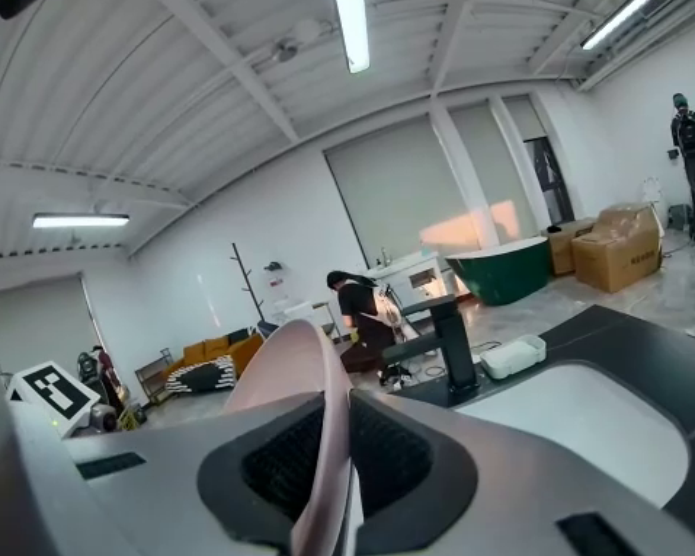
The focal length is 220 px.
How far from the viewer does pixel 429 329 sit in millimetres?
2308

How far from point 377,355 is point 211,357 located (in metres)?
2.789

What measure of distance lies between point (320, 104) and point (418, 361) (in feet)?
9.938

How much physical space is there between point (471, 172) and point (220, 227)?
144.44 inches

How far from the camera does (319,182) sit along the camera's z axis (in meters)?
2.850

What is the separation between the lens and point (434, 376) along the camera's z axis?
153.6cm

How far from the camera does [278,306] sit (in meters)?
2.755

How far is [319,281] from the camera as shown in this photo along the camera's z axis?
9.652 feet

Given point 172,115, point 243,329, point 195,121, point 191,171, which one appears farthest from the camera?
point 243,329

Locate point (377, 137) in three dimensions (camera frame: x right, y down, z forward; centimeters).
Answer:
(41.6, -196.5, 278.4)

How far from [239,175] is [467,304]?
3.535 m

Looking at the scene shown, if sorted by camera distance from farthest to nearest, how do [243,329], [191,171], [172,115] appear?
[243,329]
[191,171]
[172,115]

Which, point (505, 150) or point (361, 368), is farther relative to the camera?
point (505, 150)

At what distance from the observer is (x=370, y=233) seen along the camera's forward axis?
2.912 m

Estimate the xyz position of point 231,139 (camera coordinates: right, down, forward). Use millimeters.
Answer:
(-1391, -1693, 2246)

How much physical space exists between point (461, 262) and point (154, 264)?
4.840m

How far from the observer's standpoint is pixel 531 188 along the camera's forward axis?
8.234ft

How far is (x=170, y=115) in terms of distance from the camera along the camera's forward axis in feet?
4.765

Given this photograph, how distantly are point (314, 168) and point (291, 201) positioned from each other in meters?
0.561

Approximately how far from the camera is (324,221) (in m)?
2.881

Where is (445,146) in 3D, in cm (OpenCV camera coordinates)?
(134.3, -181.6, 263.9)

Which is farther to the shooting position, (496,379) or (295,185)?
(295,185)

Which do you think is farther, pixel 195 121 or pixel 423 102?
pixel 423 102
